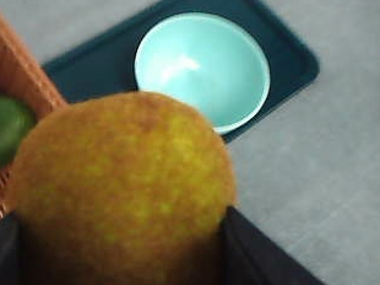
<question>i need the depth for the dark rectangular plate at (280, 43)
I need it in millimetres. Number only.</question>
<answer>596</answer>
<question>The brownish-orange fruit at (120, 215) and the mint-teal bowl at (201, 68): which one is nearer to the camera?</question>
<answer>brownish-orange fruit</answer>
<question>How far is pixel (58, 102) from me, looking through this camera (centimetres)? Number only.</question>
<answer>44.8</answer>
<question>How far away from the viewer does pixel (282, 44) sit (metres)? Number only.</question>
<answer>0.596</answer>
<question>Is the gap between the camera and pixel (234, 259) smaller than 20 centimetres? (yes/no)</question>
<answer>Yes.</answer>
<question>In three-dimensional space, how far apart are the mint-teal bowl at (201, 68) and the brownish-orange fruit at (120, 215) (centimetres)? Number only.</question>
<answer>45.6</answer>
